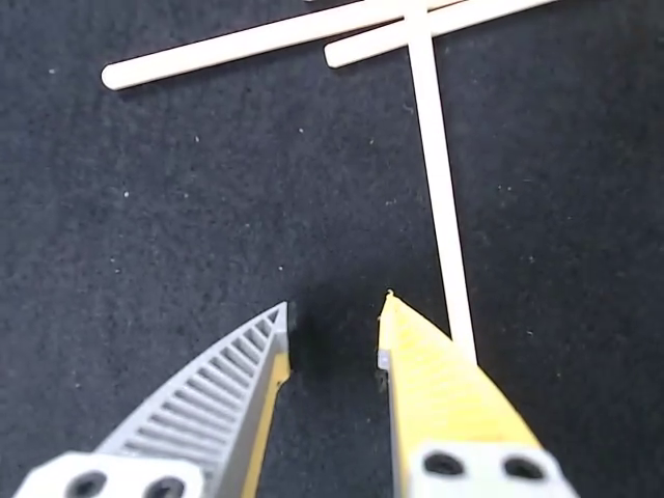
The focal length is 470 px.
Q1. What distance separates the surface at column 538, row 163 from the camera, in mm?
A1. 121

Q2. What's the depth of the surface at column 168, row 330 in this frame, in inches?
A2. 5.1

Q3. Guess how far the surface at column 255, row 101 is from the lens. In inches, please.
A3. 4.8

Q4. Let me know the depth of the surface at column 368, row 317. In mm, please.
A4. 126

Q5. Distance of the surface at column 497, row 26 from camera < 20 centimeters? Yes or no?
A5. Yes.

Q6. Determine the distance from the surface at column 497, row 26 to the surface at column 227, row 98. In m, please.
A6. 0.070

